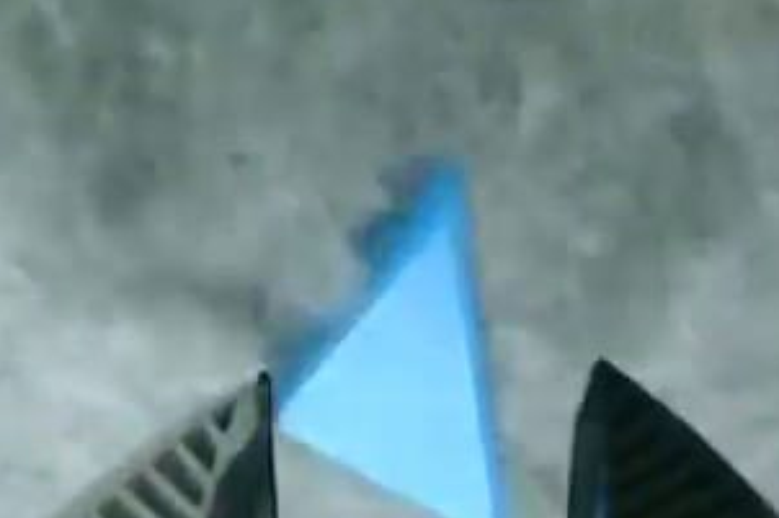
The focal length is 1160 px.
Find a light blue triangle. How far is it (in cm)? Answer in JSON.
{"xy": [406, 369], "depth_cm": 12.4}
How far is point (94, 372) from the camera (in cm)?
12.7
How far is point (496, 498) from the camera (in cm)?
13.5
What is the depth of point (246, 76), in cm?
11.3
